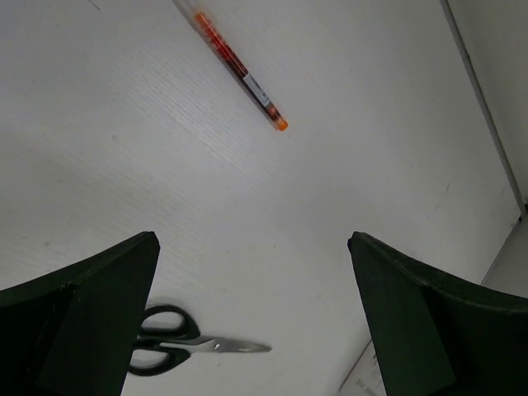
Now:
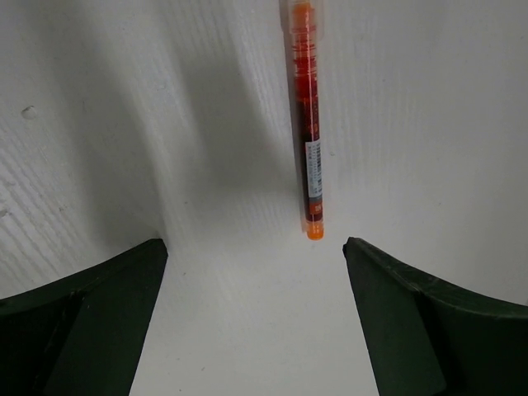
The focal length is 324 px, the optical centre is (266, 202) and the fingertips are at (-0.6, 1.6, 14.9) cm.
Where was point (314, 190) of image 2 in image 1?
[264, 101]
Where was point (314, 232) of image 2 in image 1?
[281, 124]
